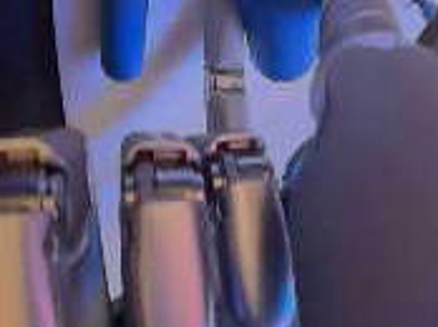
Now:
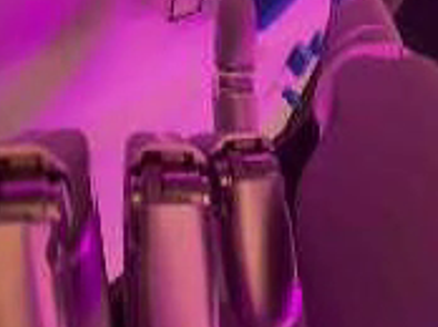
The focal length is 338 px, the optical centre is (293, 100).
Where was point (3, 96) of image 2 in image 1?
[163, 63]
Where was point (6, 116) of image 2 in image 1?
[159, 83]
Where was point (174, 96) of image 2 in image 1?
[286, 91]
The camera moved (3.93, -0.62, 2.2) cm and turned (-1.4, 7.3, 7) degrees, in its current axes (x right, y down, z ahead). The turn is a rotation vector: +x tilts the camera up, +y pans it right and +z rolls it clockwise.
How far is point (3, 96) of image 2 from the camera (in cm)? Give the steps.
In image 1: (163, 63)
Lens distortion: too large to triangulate
Depth by eye ≈ 9.9 cm
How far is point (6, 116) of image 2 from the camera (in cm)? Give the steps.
In image 1: (159, 83)
Lens distortion: too large to triangulate
Depth by eye ≈ 10.4 cm
